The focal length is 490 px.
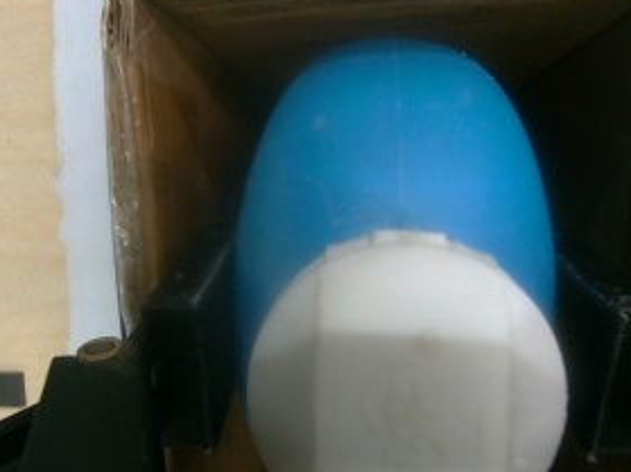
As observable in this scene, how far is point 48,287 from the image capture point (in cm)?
28.4

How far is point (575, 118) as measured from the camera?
0.104 meters

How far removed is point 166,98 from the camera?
0.090 meters

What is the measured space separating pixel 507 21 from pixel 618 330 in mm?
53

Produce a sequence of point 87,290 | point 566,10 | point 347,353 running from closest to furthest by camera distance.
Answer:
point 347,353
point 566,10
point 87,290

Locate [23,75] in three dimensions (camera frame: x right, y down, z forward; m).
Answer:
(-0.162, -0.089, 0.277)

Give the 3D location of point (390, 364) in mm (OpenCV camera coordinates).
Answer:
(9, 15, 57)

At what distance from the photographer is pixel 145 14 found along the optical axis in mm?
81

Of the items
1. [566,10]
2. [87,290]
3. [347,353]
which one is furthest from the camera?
[87,290]

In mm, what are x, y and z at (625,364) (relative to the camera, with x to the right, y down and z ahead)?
(44, 18, 68)

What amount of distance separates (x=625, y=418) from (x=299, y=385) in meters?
0.051

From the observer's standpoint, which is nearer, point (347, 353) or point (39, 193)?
point (347, 353)

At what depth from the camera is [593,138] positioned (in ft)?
0.371

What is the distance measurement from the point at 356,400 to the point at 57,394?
3.8 cm

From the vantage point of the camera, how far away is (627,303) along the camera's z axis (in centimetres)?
6.7

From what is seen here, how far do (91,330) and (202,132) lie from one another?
0.682 feet

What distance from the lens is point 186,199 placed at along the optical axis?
0.086 metres

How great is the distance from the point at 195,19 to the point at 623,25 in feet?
0.273

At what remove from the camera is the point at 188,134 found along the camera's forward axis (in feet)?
0.335

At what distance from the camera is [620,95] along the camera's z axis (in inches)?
3.99

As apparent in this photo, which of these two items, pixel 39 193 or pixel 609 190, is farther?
pixel 39 193

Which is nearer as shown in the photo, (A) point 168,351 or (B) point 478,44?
(A) point 168,351

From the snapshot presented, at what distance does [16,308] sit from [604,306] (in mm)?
309
